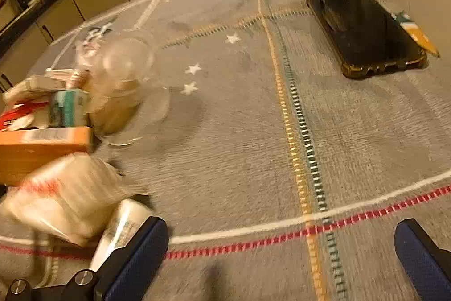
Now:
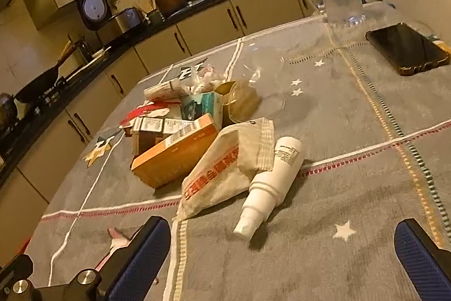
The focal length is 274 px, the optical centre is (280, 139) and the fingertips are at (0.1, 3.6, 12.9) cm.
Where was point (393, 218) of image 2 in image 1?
out of view
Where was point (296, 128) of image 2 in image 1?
[169, 161]
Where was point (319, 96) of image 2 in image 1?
[216, 100]
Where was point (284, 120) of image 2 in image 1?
[160, 140]
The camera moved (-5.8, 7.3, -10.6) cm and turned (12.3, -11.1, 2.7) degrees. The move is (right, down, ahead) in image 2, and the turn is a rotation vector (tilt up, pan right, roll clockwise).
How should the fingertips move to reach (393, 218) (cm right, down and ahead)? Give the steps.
Same point in image 1: out of view, so can't triangulate
Depth ≈ 17.7 cm
Right of the camera ≈ 8.0 cm
Down from the camera ≈ 5.6 cm
From the fingertips = (right, down, depth) − fingertips = (8.0, 5.6, 17.7) − (0.1, 3.6, 12.9) = (7.9, 2.0, 4.8) cm
Is that point where the fingertips would close? no
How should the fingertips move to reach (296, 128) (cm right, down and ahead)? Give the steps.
Same point in image 1: (169, 161)
Lens distortion: small
Without the rotation = (169, 161) rotated by (-12.3, 11.1, -2.7) degrees = (226, 223)
Parallax in y = 223 − 128 = 95 px
Pixels from centre = 223 − 139 = 84 px
Depth = (focal length × move down − pixels from centre × move ahead) ÷ parallax = (274 × 7.3 − 84 × (-10.6)) ÷ 95 = (2000.2 − (-890.4)) ÷ 95 = 2890.6 ÷ 95 = 30.4 cm
Right of the camera = (x − centre x) × depth ÷ focal length = (296 − 280) × 30.4 ÷ 274 = 1.8 cm
Down from the camera = (y − centre y) × depth ÷ focal length = (128 − 139) × 30.4 ÷ 274 = -1.2 cm
From the fingertips = (right, down, depth) − fingertips = (1.8, -1.2, 30.4) − (0.1, 3.6, 12.9) = (1.7, -4.8, 17.5) cm
Is that point where the fingertips would close? no
